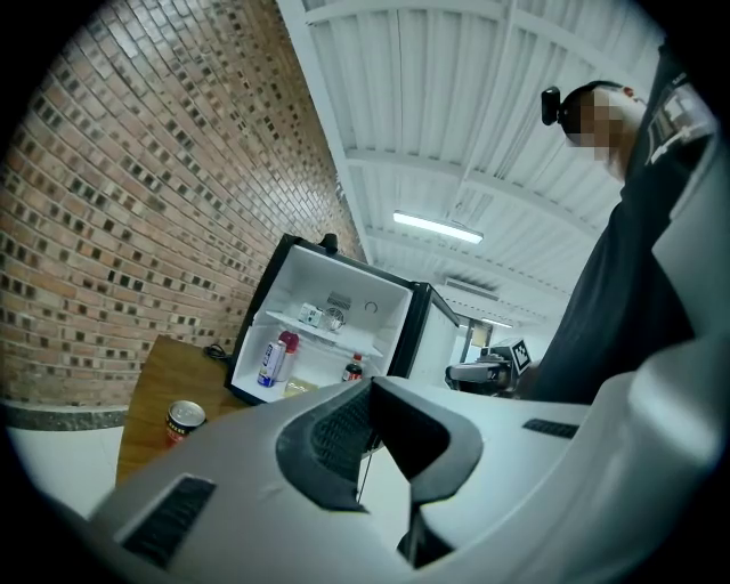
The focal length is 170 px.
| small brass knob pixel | No small brass knob visible |
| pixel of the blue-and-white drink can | [272, 359] |
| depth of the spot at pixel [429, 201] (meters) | 2.098 |
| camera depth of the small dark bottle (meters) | 0.573 |
